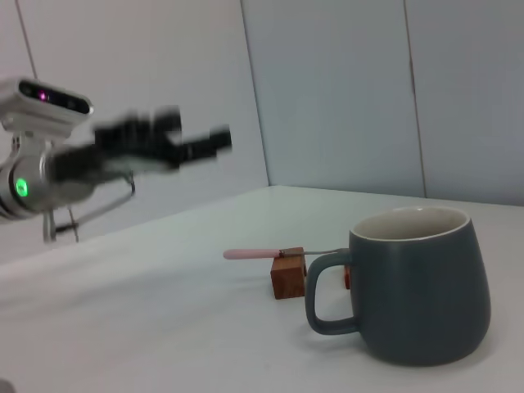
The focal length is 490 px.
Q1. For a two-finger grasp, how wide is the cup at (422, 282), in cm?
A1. My estimate is 12.0 cm.

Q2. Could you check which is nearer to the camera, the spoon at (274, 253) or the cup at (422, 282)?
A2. Looks like the cup.

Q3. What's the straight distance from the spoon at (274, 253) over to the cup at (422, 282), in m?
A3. Roughly 0.209 m in a straight line.

